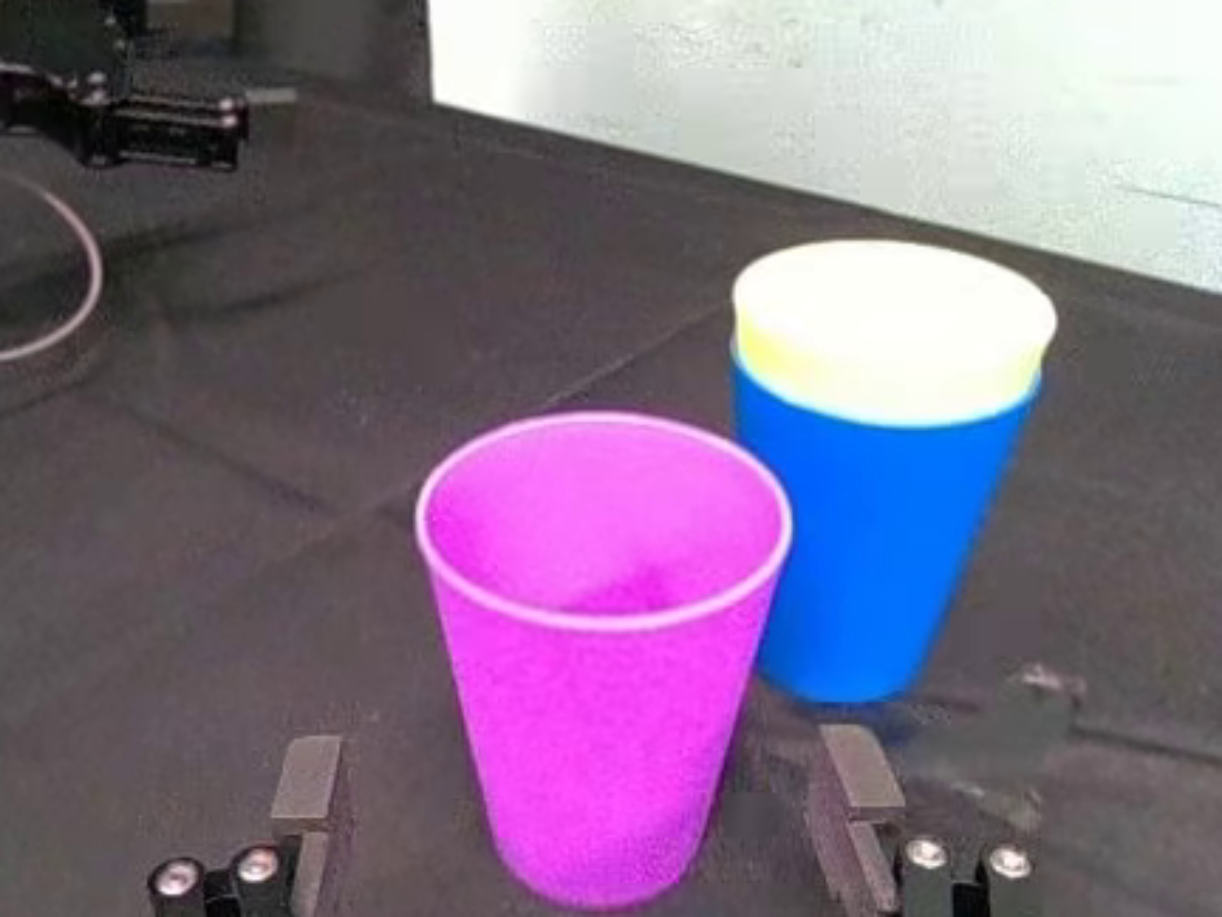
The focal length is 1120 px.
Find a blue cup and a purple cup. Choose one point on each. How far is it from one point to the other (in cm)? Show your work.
Blue cup: at (889, 499), depth ≈ 22.1 cm
Purple cup: at (601, 547), depth ≈ 22.9 cm
Difference across the image ≈ 5.7 cm
Depth difference = 22.9 - 22.1 = 0.8 cm
Total distance = sqrt(difference across the image^2 + depth difference^2) = sqrt(5.7^2 + 0.8^2) = 5.8 cm
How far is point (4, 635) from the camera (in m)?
0.29
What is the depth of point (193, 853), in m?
0.23
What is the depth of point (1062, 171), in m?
0.72
